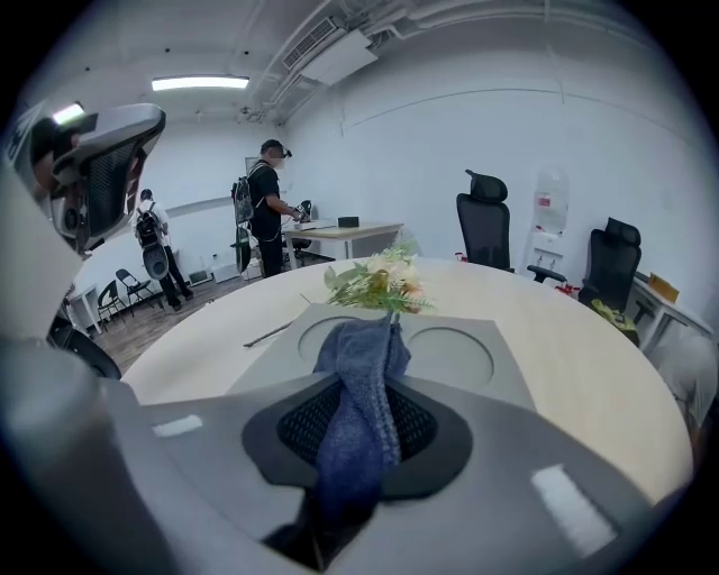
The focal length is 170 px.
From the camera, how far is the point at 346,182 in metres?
2.256

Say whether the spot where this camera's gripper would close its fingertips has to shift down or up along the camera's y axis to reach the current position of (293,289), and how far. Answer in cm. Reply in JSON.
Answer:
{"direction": "up", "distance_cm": 4.9}

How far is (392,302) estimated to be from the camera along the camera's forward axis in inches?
10.09

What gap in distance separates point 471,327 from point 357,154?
2.580 m

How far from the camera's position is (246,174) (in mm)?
2593

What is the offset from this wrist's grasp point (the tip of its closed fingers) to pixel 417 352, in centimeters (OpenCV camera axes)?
(6.1, 0.9, 4.5)

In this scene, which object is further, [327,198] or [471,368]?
[327,198]

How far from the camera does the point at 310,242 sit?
10.616 feet

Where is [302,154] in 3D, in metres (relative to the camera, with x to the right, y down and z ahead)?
(-1.099, -2.541, 2.649)

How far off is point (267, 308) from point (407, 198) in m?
1.941

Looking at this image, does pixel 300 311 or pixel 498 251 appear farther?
pixel 498 251

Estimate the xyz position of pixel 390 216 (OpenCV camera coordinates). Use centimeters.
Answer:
(37.3, -89.2, 200.6)

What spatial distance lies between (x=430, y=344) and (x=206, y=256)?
12.883 ft

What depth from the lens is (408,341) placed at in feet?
0.530

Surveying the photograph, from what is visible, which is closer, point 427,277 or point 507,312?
point 507,312

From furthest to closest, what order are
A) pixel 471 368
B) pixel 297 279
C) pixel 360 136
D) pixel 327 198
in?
1. pixel 327 198
2. pixel 360 136
3. pixel 297 279
4. pixel 471 368

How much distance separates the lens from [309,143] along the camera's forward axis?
2.439 meters

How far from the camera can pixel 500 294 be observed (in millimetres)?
324

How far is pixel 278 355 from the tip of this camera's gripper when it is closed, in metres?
0.085

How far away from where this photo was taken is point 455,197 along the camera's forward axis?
142.5 cm

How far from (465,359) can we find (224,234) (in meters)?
3.927

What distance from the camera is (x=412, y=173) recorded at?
1.616 m

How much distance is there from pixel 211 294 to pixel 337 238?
2.371m

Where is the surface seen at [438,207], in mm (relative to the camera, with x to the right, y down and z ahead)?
(816, -839, 1580)

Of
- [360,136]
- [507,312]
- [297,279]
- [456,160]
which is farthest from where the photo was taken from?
[360,136]

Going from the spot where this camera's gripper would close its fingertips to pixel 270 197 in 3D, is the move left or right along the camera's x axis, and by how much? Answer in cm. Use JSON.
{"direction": "left", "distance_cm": 74.3}

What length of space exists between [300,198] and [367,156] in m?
1.842
